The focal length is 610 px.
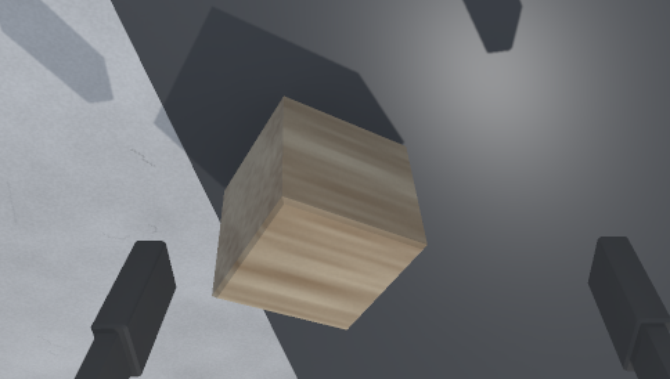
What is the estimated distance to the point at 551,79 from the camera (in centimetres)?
13.9

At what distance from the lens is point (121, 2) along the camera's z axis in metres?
0.12

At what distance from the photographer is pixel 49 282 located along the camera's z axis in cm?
18.1

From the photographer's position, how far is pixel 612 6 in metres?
0.13

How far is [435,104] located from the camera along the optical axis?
0.467 feet

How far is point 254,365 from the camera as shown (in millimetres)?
219

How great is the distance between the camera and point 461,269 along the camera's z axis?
0.617ft

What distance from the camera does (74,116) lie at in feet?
0.46
